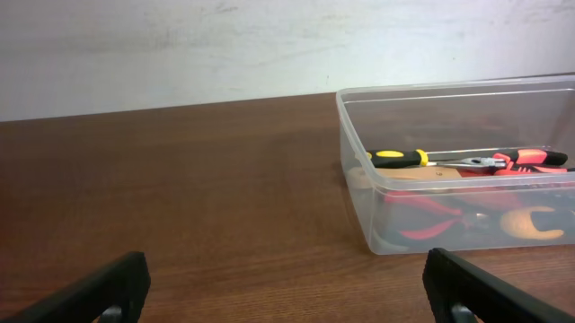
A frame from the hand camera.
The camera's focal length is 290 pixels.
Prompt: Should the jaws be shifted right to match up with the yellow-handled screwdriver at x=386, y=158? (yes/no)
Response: Yes.

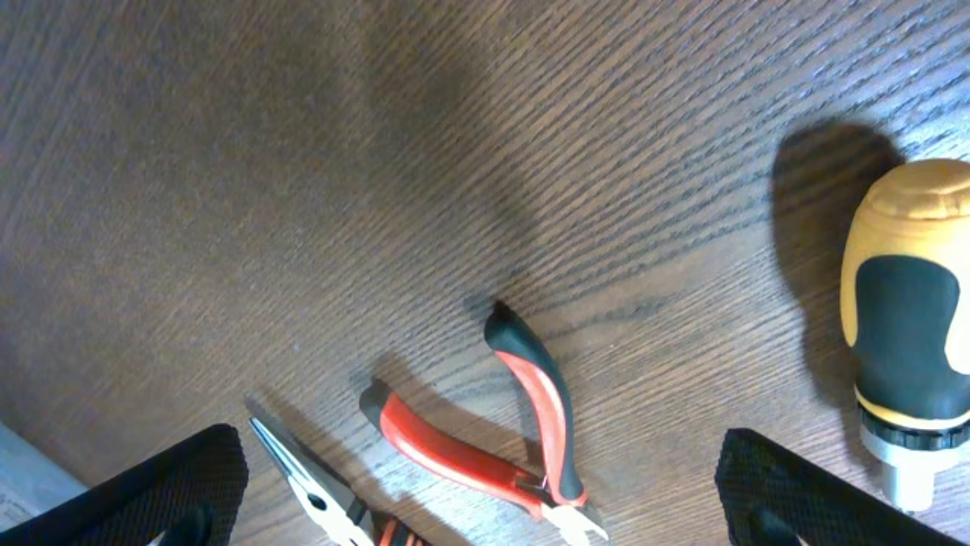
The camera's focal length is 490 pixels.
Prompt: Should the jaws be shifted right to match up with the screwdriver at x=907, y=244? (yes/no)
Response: Yes.

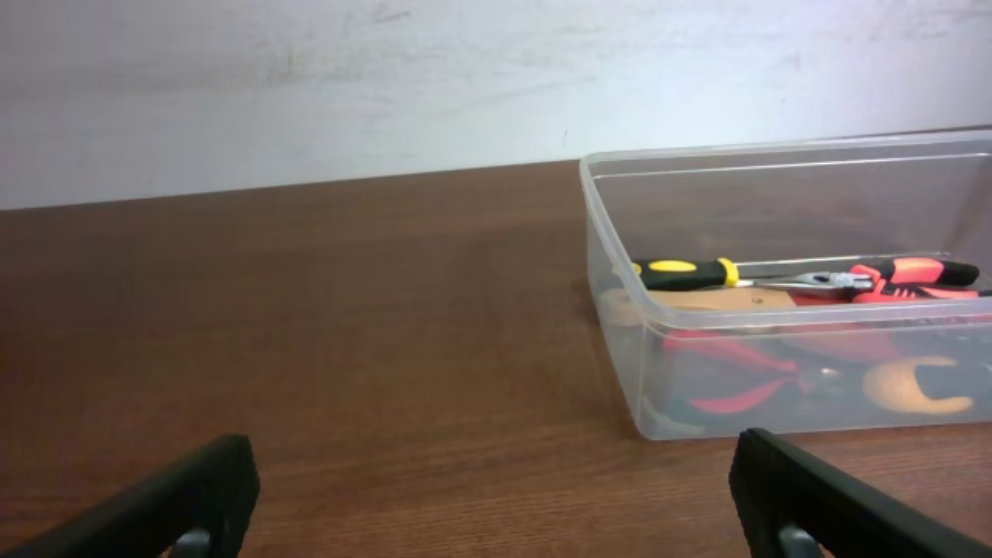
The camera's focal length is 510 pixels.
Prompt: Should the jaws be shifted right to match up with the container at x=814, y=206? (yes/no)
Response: Yes.

